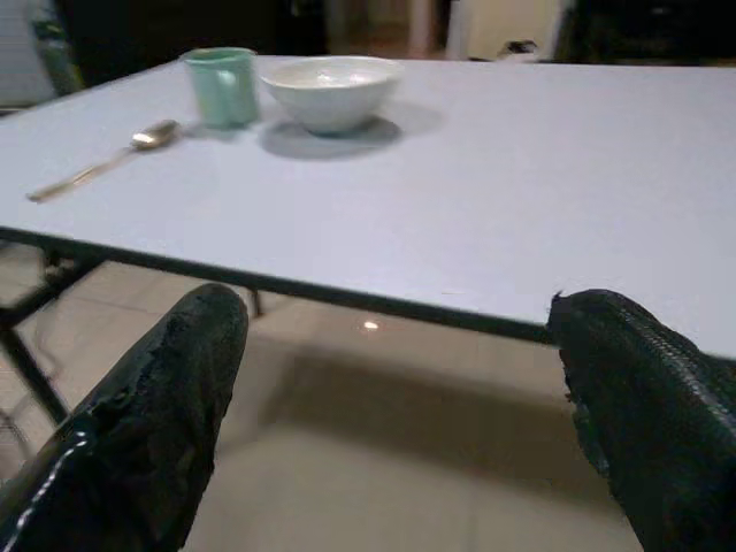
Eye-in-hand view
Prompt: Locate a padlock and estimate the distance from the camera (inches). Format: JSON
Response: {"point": null, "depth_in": null}

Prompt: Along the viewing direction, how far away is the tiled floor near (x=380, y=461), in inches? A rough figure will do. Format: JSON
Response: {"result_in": 37}

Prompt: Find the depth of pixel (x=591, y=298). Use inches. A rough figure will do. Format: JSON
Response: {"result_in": 4}

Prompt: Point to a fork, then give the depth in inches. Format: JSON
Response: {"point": null, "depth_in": null}

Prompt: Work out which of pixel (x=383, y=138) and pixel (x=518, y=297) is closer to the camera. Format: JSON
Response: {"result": "pixel (x=518, y=297)"}

